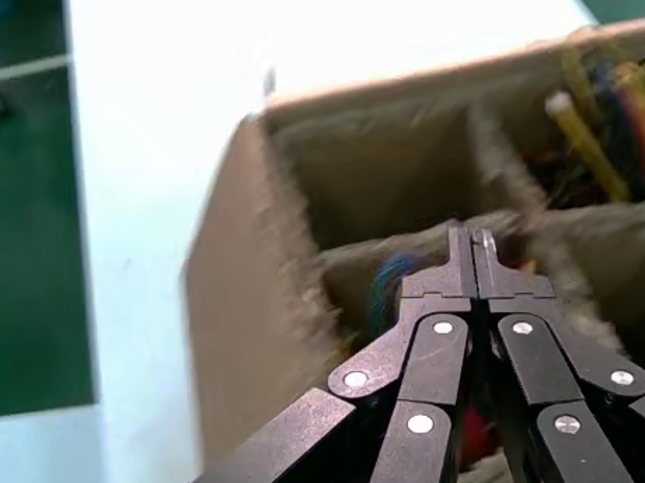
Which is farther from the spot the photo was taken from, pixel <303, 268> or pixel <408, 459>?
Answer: Pixel <303, 268>.
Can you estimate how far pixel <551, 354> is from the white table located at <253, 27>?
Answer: 67.4cm.
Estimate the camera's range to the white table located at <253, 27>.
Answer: 71.1cm.
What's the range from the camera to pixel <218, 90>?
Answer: 66.8cm.
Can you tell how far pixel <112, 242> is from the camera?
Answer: 59.1cm.
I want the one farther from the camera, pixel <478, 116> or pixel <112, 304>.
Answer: Pixel <112, 304>.
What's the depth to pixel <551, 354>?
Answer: 10.0cm.
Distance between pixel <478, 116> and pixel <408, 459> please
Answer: 21.8cm.
